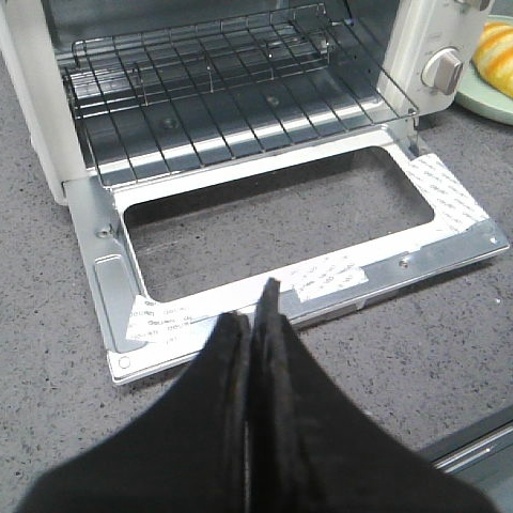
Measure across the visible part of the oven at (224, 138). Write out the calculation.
True size: about 33.4 cm
Opposite edges: (52, 193), (465, 63)
Size in pixels = sqrt((465 - 52)^2 + (193 - 63)^2) = 433 px
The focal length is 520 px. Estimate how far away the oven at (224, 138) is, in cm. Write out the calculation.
Depth = focal length * true size / size in pixels = 520 * 33.4 / 433 = 40.1 cm
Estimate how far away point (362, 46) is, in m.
0.471
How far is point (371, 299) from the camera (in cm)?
37.5
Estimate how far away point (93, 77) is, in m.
0.469
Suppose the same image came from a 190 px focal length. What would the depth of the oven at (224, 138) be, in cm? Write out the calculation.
Depth = focal length * true size / size in pixels = 190 * 33.4 / 433 = 14.7 cm
